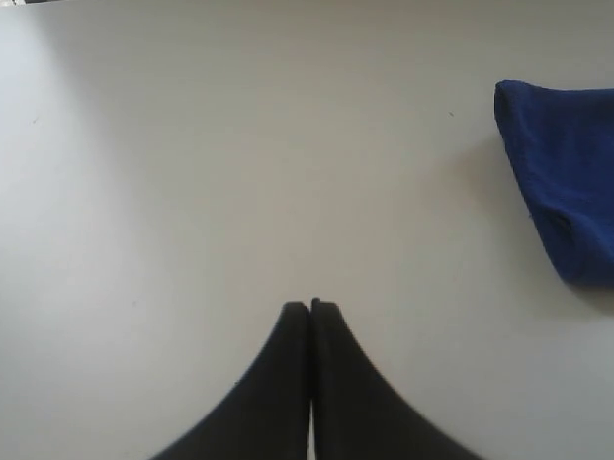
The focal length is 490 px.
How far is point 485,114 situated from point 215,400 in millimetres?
308

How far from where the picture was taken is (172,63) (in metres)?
0.513

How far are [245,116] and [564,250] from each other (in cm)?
27.3

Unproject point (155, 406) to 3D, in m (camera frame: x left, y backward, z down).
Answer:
(0.073, -0.240, 0.085)

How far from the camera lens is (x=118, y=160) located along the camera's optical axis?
0.391 meters

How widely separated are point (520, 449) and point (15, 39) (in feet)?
2.203

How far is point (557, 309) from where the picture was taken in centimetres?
26.4

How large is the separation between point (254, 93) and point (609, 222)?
0.307 meters

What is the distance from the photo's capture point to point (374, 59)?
48.8 cm

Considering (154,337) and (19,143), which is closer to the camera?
(154,337)

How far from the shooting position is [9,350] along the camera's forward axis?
0.269 metres

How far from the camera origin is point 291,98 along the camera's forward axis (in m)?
0.445

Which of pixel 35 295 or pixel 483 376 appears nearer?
pixel 483 376

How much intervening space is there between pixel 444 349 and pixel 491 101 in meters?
0.252

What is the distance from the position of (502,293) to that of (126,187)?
0.269 metres

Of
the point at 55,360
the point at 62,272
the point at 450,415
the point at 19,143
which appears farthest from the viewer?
the point at 19,143

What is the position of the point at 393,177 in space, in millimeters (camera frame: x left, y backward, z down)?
(-62, -352, -38)

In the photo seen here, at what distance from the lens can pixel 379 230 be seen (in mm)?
314

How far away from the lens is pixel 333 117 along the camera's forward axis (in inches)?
16.38

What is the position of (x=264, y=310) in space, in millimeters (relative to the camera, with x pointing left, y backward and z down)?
(24, -276, 45)

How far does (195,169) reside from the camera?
375 mm

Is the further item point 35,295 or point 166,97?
point 166,97

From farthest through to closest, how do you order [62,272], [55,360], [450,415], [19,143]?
1. [19,143]
2. [62,272]
3. [55,360]
4. [450,415]
